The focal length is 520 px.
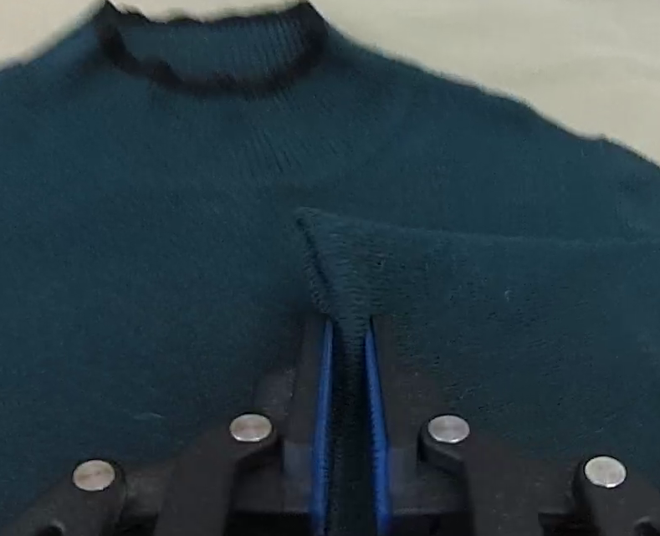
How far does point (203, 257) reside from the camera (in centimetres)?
15.0

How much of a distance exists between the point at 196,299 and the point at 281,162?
2.33 inches

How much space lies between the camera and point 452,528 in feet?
0.232

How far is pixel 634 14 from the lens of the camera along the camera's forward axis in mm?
322

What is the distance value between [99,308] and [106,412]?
1.16 inches

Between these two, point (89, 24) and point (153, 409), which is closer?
point (153, 409)

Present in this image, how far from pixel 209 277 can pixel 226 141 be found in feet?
0.173

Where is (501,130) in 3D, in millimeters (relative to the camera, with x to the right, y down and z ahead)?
(75, -59, 210)

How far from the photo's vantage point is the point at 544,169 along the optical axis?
0.680 feet

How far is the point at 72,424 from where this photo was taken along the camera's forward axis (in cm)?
11.9

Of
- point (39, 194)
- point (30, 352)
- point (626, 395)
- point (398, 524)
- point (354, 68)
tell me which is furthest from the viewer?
point (354, 68)

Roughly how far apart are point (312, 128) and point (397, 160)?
0.112 ft

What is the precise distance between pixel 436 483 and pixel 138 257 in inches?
4.20

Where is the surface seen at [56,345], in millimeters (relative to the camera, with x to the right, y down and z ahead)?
(-75, 23, 126)

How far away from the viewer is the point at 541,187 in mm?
202

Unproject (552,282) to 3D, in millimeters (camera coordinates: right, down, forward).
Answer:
(82, 7, 178)

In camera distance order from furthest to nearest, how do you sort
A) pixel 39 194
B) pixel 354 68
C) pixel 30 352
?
pixel 354 68
pixel 39 194
pixel 30 352

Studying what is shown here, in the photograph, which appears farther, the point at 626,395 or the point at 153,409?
the point at 626,395

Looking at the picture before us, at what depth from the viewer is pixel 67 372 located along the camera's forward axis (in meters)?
0.124

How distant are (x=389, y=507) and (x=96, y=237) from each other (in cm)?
11.5

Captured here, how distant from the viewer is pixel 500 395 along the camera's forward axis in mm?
150

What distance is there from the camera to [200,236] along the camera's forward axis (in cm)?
15.3

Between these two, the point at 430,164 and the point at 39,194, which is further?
the point at 430,164
